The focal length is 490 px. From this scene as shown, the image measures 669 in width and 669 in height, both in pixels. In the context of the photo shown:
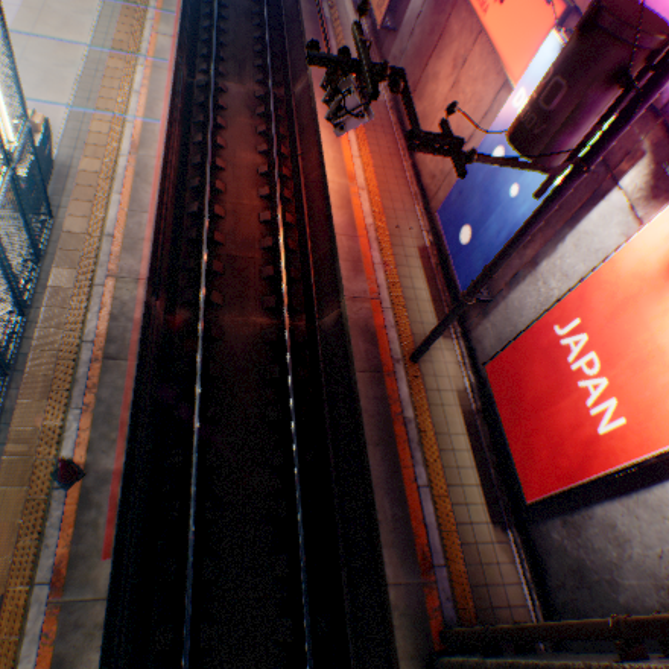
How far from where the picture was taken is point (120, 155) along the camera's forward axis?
1179cm

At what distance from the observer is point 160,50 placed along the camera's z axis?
576 inches

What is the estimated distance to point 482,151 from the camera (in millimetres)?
10268

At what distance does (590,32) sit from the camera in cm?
512

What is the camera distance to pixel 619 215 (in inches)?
311

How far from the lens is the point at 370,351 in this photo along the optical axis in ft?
35.8

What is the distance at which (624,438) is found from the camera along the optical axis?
6.86 meters

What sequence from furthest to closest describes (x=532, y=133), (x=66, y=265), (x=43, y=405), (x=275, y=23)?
(x=275, y=23), (x=66, y=265), (x=43, y=405), (x=532, y=133)

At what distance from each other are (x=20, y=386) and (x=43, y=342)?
0.94 meters

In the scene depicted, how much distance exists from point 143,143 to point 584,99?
34.8ft

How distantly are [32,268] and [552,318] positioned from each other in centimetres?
976

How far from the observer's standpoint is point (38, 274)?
9422 mm

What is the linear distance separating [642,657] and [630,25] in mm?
6205

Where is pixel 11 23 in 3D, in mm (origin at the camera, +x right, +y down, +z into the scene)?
(-9533, -9156, 13231)

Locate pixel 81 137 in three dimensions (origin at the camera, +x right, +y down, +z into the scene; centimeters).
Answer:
(-649, -503, 1172)

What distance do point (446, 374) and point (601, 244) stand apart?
13.8ft

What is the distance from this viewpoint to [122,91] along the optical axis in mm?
13066

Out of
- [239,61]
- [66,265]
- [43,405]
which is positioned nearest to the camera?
[43,405]

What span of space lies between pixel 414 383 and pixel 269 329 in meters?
3.65

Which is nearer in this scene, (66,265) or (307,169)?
(66,265)

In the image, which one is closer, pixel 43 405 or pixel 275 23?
pixel 43 405

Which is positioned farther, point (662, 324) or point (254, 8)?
point (254, 8)

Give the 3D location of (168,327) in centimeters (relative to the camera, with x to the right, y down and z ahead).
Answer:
(-401, -18, 1128)
